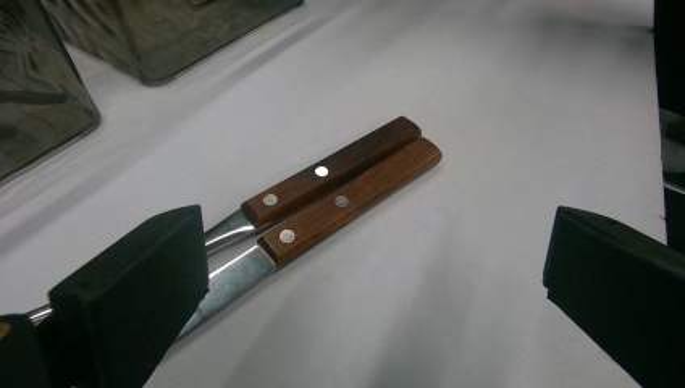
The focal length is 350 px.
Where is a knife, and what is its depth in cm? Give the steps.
Position in the image: (286, 241)
Opposite edges: (291, 218), (310, 246)
Apparent size = sqrt((310 - 291)^2 + (246 - 218)^2) = 34 px
Actual size: about 1.3 cm
Depth = focal length * actual size / apparent size = 350 * 1.3 / 34 = 13.4 cm
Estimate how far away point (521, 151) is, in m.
0.194
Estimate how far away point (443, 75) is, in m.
0.232
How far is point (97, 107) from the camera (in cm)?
18.0
